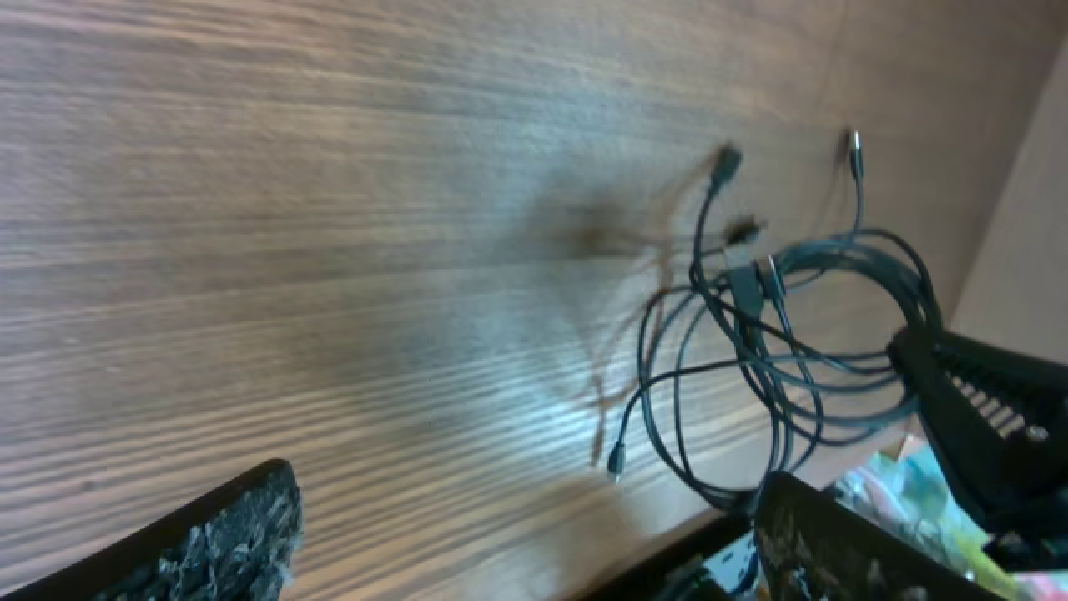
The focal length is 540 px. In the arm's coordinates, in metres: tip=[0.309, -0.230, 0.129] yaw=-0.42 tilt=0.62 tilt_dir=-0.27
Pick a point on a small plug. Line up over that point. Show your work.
Small plug: pixel (618, 458)
Spot straight below the gripper: (313, 277)
Gap right in the image ≈ 0.174 m
Gap up in the image ≈ -0.160 m
Image right, in the arm's axes = (cos(yaw), sin(yaw)) = (cos(-0.42), sin(-0.42)) = (0.913, -0.408)
Image up, in the arm's axes = (-sin(yaw), cos(yaw)) = (0.408, 0.913)
Move = gap right * image right + gap up * image up = 0.174 * (0.913, -0.408) + (-0.160) * (0.408, 0.913) = (0.094, -0.217) m
Goal = tip + move = (0.309, -0.230) + (0.094, -0.217) = (0.403, -0.447) m
Length of the move = sqrt(0.094^2 + (-0.217)^2) = 0.236 m
Lined up already (within 0.02 m)? 0.236 >= 0.02, so no
